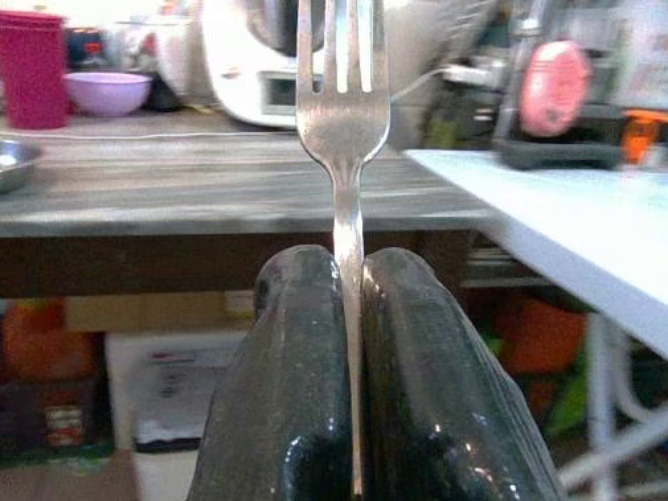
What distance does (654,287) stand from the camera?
17.15 inches

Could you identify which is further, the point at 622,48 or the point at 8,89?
the point at 622,48

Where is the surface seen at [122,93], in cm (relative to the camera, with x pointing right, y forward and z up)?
(-34.4, 85.0, 25.6)

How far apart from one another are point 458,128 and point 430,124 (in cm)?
12.5

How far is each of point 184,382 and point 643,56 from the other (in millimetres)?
961

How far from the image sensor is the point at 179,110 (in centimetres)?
97.3

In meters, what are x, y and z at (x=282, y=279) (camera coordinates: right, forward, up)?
(-0.008, 0.084, -0.004)

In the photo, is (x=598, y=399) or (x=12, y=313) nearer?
(x=598, y=399)

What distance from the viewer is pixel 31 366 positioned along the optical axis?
998 mm

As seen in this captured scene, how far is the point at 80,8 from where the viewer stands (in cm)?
96.9

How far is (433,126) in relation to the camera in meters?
1.147

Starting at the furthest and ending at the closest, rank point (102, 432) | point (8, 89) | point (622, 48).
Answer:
1. point (102, 432)
2. point (622, 48)
3. point (8, 89)

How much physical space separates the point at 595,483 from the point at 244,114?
734mm

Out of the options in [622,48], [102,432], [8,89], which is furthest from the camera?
[102,432]

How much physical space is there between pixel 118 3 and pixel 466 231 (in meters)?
0.816

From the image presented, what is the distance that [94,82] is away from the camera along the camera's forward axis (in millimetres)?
830

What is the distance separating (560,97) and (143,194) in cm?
66.1

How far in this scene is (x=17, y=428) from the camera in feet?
3.378

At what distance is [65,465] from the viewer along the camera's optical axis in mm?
1060

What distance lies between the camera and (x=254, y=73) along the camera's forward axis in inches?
33.62

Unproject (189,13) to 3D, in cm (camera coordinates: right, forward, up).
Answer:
(-27.4, 99.6, 45.1)

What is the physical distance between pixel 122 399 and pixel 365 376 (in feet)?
3.563

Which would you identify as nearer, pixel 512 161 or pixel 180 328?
pixel 512 161
